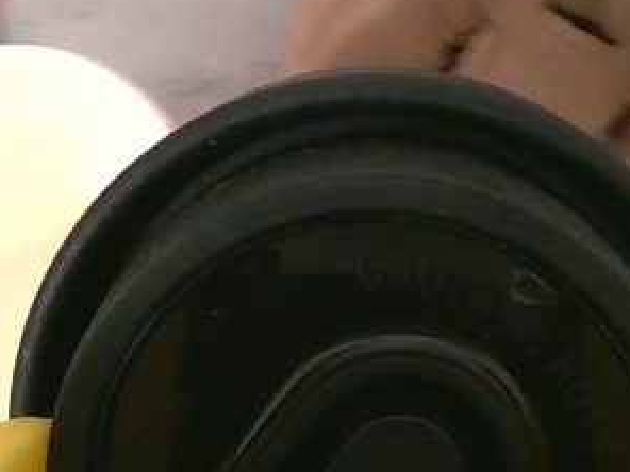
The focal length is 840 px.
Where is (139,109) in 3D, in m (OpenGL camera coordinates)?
(-0.034, 0.025, -0.165)

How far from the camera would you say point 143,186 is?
0.316 ft

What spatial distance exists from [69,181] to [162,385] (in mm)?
103

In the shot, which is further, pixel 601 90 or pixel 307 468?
pixel 601 90

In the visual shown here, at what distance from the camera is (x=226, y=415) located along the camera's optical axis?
0.09m

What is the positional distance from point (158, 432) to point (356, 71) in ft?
0.14

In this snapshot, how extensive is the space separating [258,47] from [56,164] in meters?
0.11

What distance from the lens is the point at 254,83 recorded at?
269mm

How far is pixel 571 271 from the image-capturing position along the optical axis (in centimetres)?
8.2

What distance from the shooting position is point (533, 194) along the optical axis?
89mm

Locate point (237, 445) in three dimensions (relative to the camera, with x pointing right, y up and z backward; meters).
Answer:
(-0.008, -0.021, -0.088)

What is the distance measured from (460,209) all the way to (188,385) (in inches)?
1.29

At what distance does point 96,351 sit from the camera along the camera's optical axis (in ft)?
0.28

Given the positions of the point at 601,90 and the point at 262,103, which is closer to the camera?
the point at 262,103

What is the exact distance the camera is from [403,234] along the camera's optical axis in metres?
0.08

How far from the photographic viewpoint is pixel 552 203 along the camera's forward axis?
0.295 ft

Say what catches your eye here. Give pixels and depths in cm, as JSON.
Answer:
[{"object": "black lid", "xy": [382, 268], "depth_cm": 8.5}]
